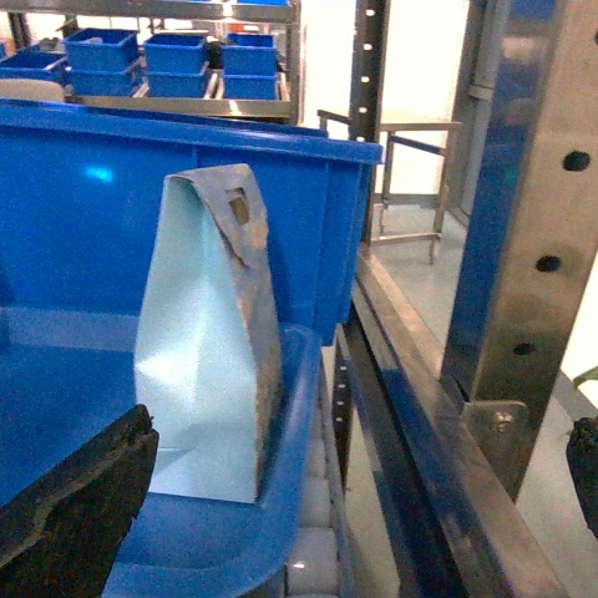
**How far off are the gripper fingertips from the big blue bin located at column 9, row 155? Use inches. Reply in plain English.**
The straight-line distance between the gripper tips and the big blue bin located at column 9, row 155 is 15.2 in.

